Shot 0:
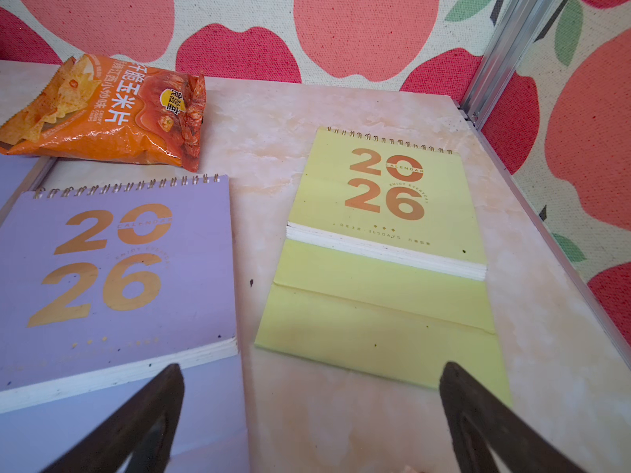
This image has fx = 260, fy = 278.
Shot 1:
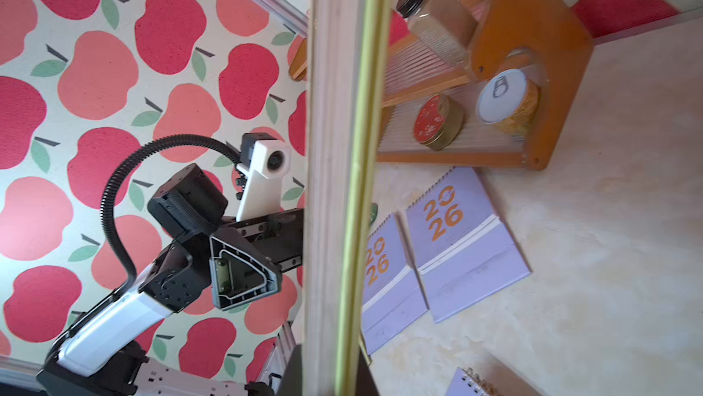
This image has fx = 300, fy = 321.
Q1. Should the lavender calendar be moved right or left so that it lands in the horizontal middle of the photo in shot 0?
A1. Right

